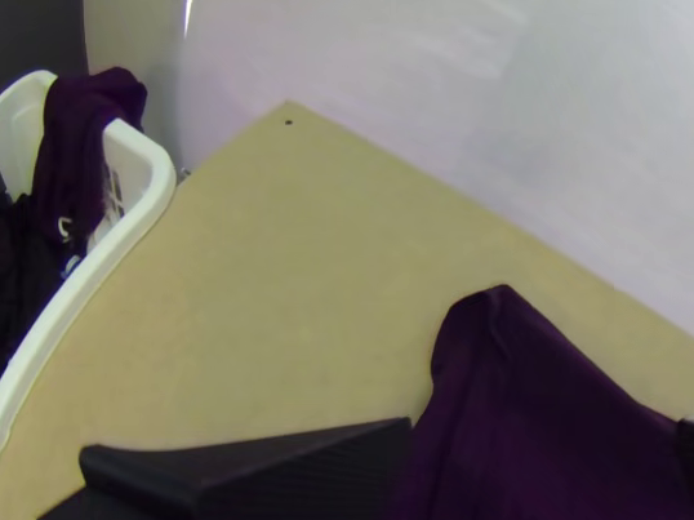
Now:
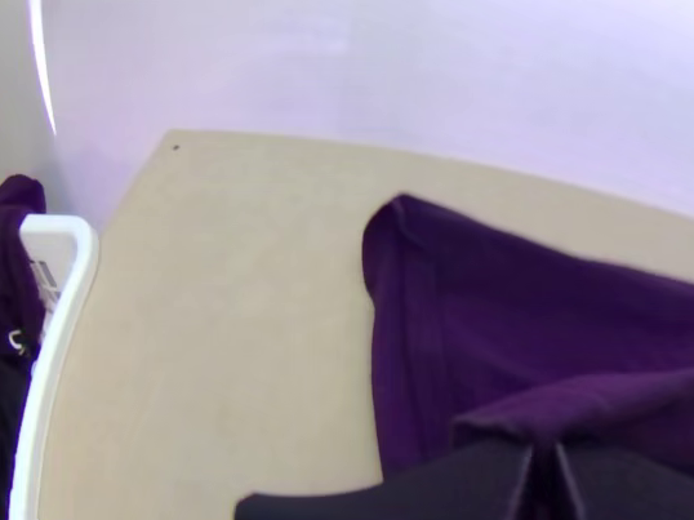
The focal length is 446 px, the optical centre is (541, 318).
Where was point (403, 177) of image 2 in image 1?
[508, 260]
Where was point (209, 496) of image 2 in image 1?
hidden
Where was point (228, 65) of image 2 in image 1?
[372, 59]
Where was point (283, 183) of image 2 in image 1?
[383, 216]
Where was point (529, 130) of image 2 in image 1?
[646, 247]
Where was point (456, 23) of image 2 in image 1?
[614, 113]
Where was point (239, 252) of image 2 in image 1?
[312, 272]
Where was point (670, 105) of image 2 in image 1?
out of view
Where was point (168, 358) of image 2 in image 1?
[199, 351]
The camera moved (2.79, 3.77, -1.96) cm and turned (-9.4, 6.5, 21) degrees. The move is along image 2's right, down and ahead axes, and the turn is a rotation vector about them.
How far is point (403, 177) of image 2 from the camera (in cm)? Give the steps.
In image 1: (508, 260)
Lens distortion: too large to triangulate
Depth ~ 35.0 cm
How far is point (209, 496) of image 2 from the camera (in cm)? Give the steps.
In image 1: hidden, so can't triangulate
Depth ~ 18.1 cm
